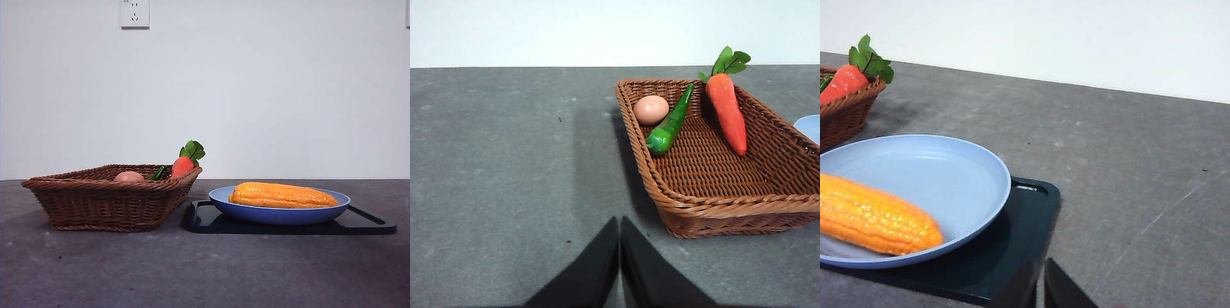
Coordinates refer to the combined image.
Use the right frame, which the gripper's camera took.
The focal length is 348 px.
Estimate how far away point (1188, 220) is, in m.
0.343
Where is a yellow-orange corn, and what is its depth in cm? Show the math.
Location: (861, 213)
Edges: (854, 245), (873, 189)
Size in the image = √((873 − 854)² + (245 − 189)²) = 59 px
Physical size ≈ 4.5 cm
Distance from the camera = focal length × physical size / size in the image = 348 × 4.5 / 59 = 26.5 cm
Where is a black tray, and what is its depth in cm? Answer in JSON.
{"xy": [1009, 257], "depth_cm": 28.4}
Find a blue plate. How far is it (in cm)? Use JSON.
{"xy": [939, 167], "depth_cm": 38.6}
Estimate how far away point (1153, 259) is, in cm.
29.4
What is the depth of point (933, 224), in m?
0.261
